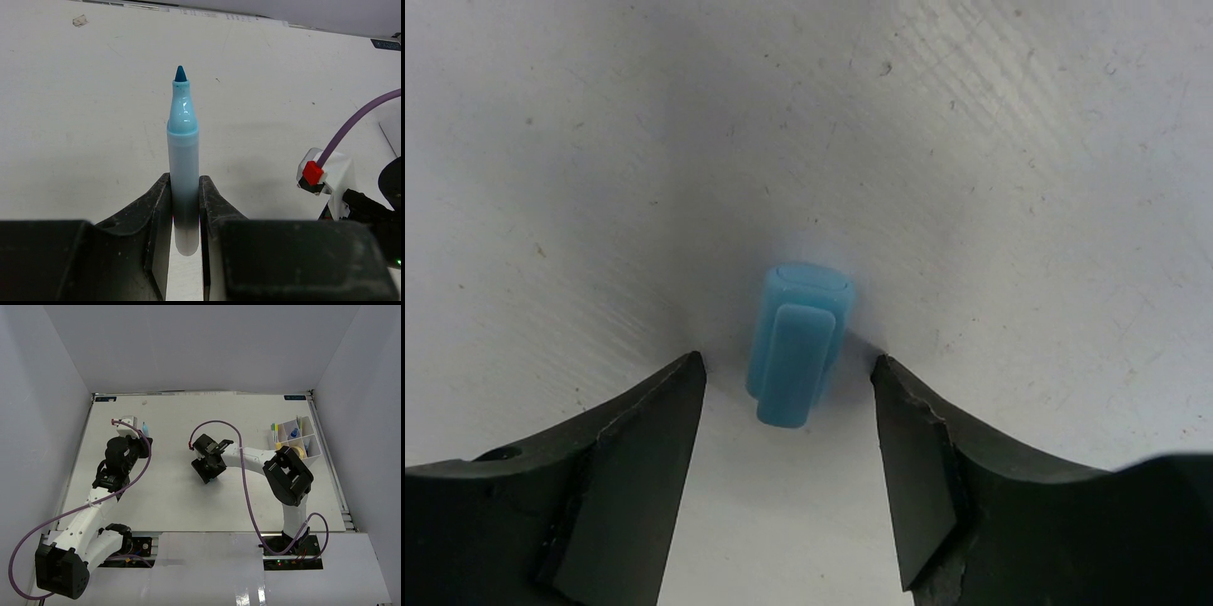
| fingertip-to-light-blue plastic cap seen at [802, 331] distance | 3 cm. |
